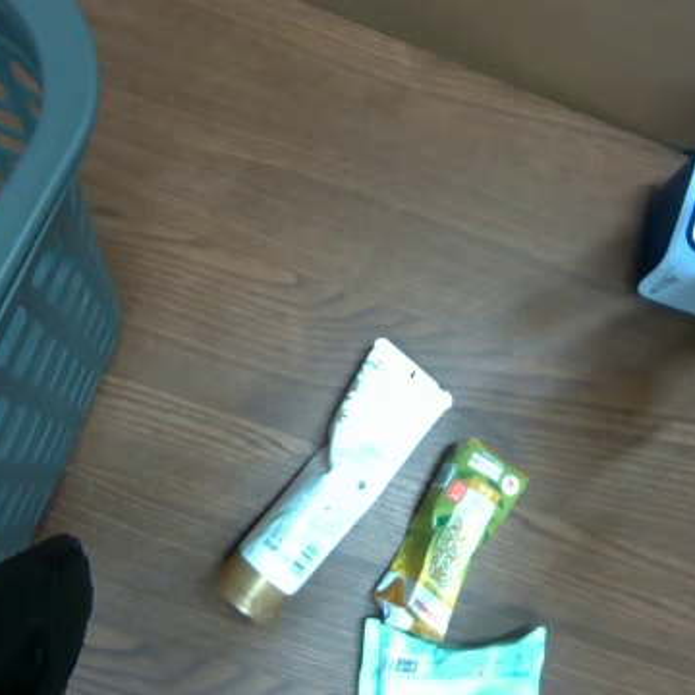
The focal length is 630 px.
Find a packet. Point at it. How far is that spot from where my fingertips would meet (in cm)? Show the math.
Where the fingertips would meet: pixel (402, 571), depth ~ 9.5 cm
Packet: pixel (475, 491), depth ~ 44.0 cm
Ahead = object depth - fingertip depth = 44.0 - 9.5 = 34.5 cm
Right of the fingertips ~ 4.8 cm
Down from the fingertips ~ 6.6 cm
Total distance = sqrt(ahead**2 + right**2 + down**2) = sqrt(34.5**2 + 4.8**2 + 6.6**2) = 35.5 cm
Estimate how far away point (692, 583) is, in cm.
50.5
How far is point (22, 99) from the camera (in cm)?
28.1
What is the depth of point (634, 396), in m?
0.535
